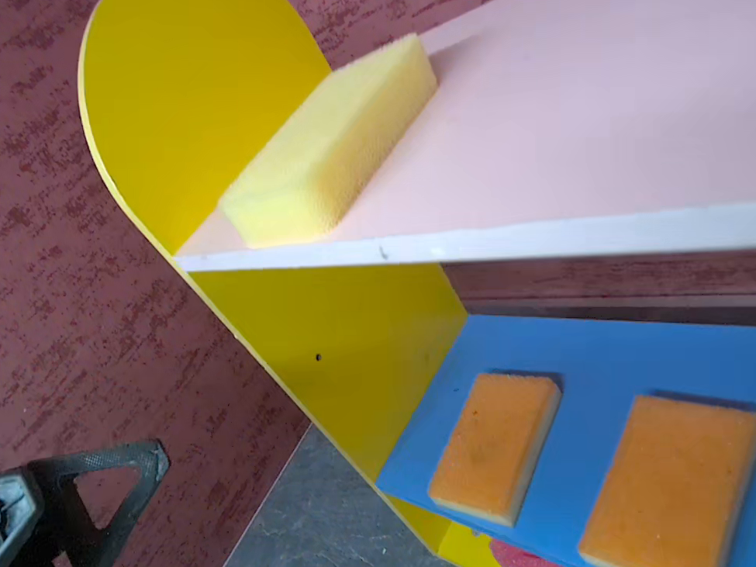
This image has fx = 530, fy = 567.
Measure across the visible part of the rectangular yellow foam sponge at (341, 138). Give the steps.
Physical size ≈ 12.5 cm
Edges: (248, 244), (422, 46)
Size in pixels = √((422 − 248)² + (244 − 46)²) = 264 px
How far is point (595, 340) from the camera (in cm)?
44.7
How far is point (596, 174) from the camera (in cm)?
14.9
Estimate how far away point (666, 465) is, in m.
0.327
